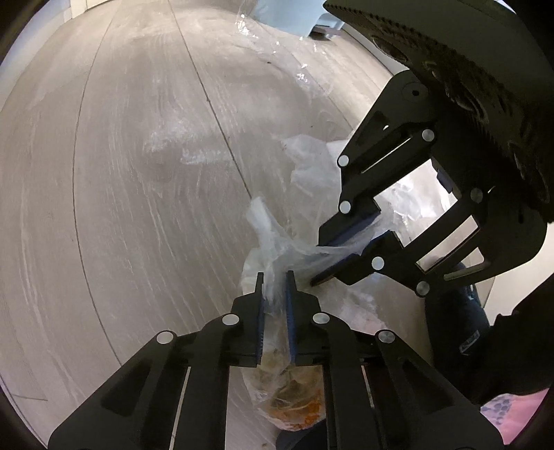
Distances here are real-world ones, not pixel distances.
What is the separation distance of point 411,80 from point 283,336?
0.511ft

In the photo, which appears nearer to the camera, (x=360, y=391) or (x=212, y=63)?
(x=360, y=391)

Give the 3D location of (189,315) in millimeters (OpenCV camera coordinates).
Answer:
(-59, 61, 129)

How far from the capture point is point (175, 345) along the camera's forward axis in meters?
0.062

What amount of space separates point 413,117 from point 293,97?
19.1cm

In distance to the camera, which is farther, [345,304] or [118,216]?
[345,304]

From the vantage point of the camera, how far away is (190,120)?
17.3 centimetres

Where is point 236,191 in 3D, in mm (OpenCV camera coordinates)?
(-31, -29, 167)

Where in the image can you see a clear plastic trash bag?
(291,398)

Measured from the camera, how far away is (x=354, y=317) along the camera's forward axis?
168mm

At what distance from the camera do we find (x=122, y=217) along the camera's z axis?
5.26 inches

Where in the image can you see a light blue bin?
[287,14]

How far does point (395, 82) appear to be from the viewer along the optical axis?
71mm

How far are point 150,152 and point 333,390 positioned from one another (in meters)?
0.200

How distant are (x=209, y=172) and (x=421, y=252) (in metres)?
0.157

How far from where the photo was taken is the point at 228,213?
16.1cm

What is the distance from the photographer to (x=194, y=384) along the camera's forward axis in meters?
0.045

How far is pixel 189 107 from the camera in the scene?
0.581 ft
